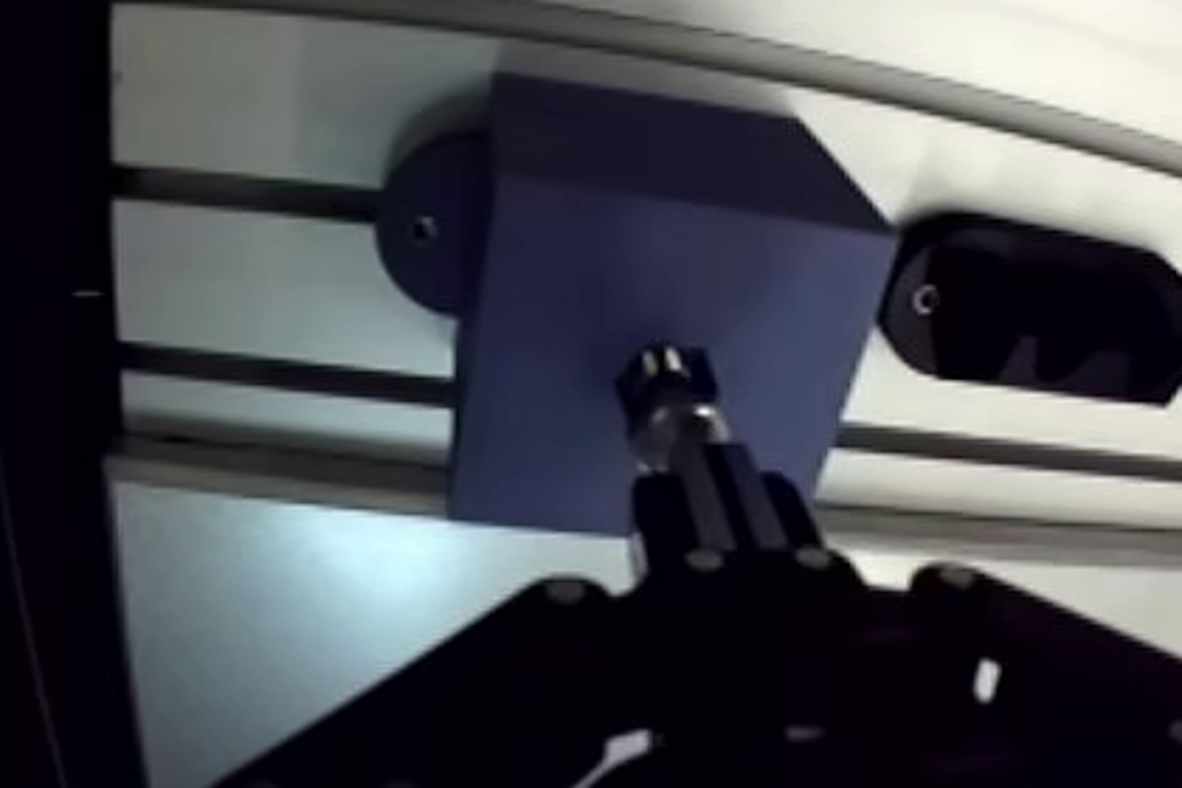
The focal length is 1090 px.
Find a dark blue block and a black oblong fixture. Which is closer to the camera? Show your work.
Dark blue block: pixel (685, 234), depth: about 18.7 cm
Black oblong fixture: pixel (1025, 308), depth: about 24.4 cm
Comparison: 18.7 < 24.4
Closer to the camera: dark blue block
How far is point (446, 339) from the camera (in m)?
0.277
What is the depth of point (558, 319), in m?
0.195
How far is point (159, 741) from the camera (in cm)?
33.5
